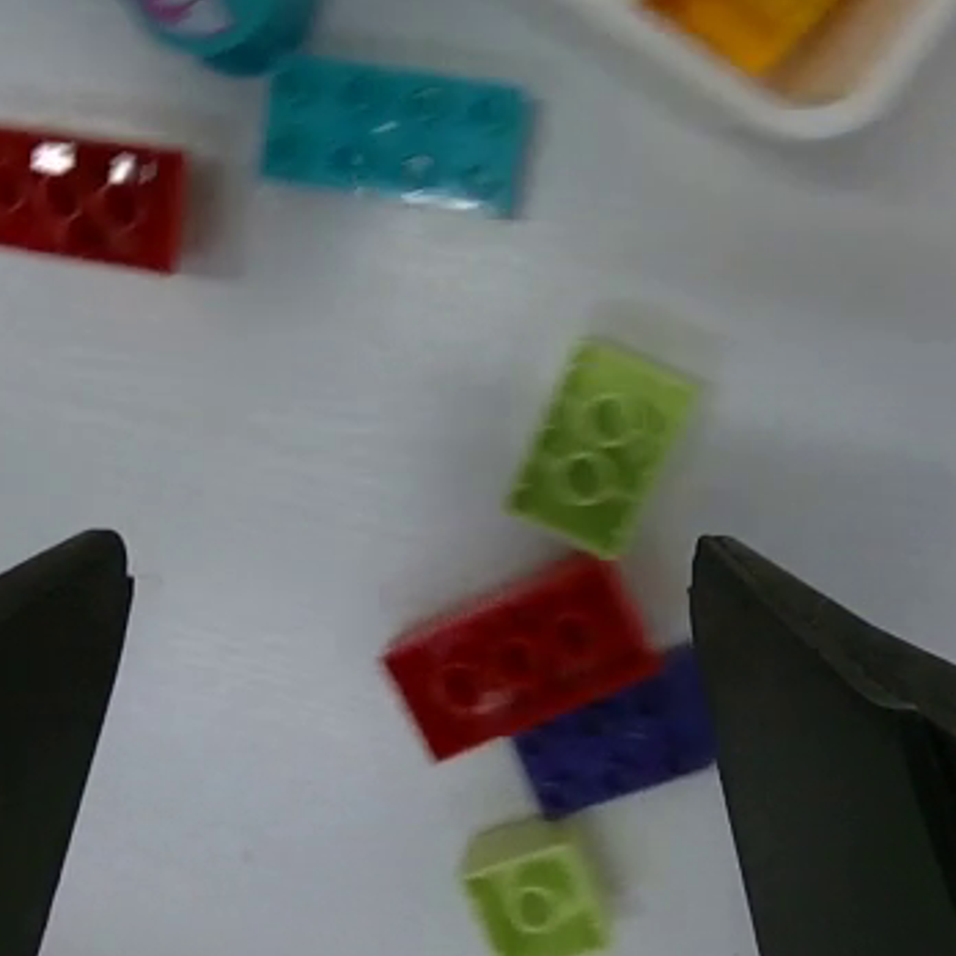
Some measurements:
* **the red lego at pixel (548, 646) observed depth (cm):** 27
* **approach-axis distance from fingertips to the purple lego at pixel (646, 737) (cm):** 4
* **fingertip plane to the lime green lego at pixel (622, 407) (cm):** 9
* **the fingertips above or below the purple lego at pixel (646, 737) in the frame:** above
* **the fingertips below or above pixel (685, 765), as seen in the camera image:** above
